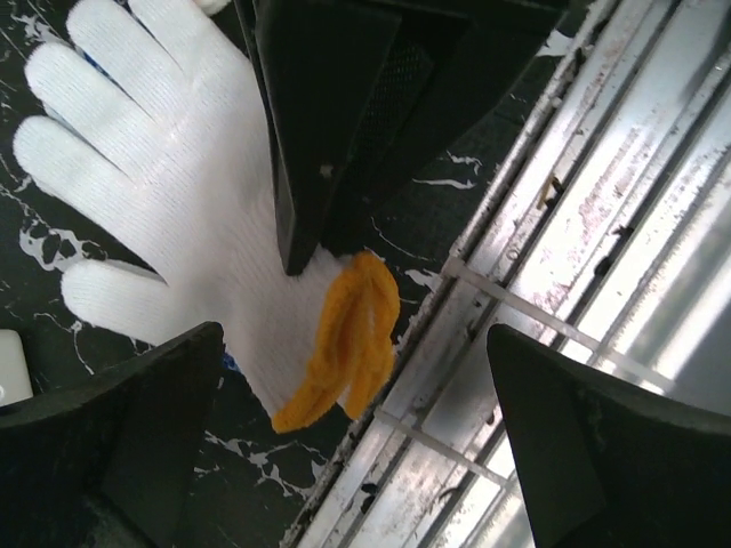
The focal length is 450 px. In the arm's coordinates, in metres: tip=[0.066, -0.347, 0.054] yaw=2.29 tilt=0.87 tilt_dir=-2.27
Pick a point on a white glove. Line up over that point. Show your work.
White glove: at (161, 160)
Spot straight below the gripper: (376, 319)
Gap right in the image ≈ -0.097 m
Gap up in the image ≈ 0.072 m
Image right, in the arm's axes = (cos(yaw), sin(yaw)) = (cos(2.29), sin(2.29)) = (-0.659, 0.752)
Image up, in the arm's axes = (-sin(yaw), cos(yaw)) = (-0.752, -0.659)
Move = gap right × image right + gap up × image up = -0.097 × (-0.659, 0.752) + 0.072 × (-0.752, -0.659) = (0.010, -0.120) m
New position = tip + move = (0.066, -0.347) + (0.010, -0.120) = (0.076, -0.467) m
Distance to move = √(0.010² + (-0.120)²) = 0.120 m
Lined up already (within 0.02 m)? 0.120 ≥ 0.02, so no
